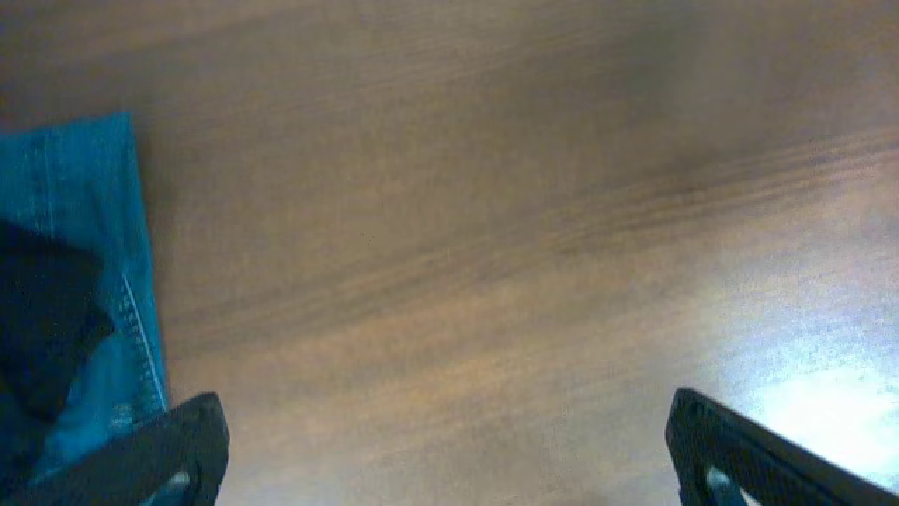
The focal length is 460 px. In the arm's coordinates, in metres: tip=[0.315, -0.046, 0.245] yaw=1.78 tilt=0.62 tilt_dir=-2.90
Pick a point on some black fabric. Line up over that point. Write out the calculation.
Black fabric: pixel (54, 325)
Going straight down, the gripper lands at: (454, 352)
Error right in the image ≈ -0.253 m
Error up in the image ≈ 0.016 m
Image right, in the arm's axes = (cos(yaw), sin(yaw)) = (cos(1.78), sin(1.78)) = (-0.208, 0.978)
Image up, in the arm's axes = (-sin(yaw), cos(yaw)) = (-0.978, -0.208)
Move = error right · image right + error up · image up = -0.253 · (-0.208, 0.978) + 0.016 · (-0.978, -0.208) = (0.037, -0.251) m
New position = tip + move = (0.315, -0.046) + (0.037, -0.251) = (0.352, -0.297) m
Length of the move = √(0.037² + (-0.251)²) = 0.254 m
Already lined up (within 0.02 m)? 0.254 ≥ 0.02, so no
